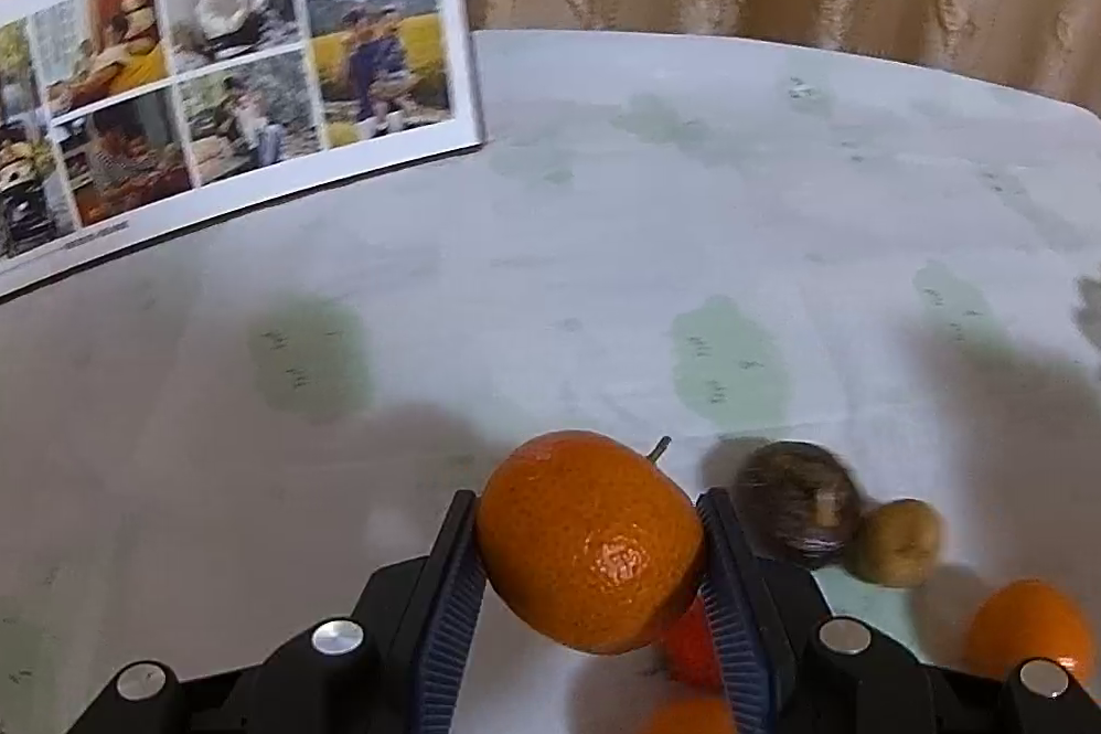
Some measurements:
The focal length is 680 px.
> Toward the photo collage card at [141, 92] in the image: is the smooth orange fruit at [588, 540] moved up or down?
up
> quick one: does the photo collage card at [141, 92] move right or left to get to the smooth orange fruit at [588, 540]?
right
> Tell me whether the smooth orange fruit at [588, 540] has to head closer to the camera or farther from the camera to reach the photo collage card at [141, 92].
farther
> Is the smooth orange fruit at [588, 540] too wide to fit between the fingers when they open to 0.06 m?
no
